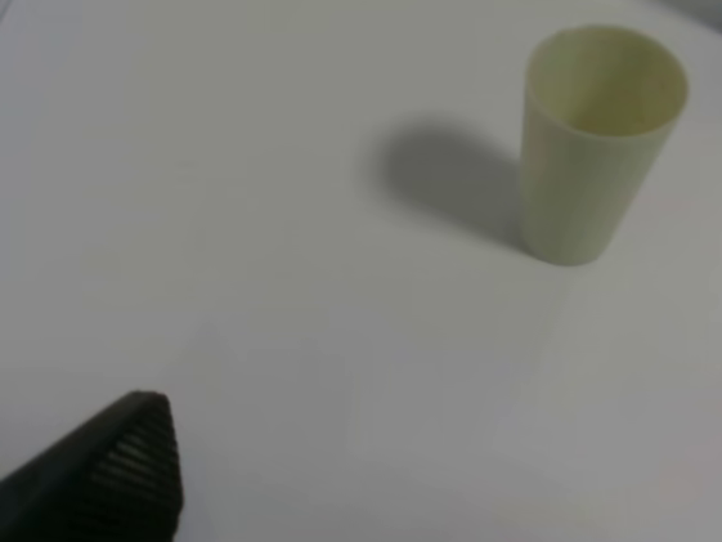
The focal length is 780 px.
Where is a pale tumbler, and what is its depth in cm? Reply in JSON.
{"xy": [599, 143], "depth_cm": 29.2}
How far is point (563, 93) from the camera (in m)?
0.34
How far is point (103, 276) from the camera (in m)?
0.36
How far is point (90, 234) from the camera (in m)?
0.37
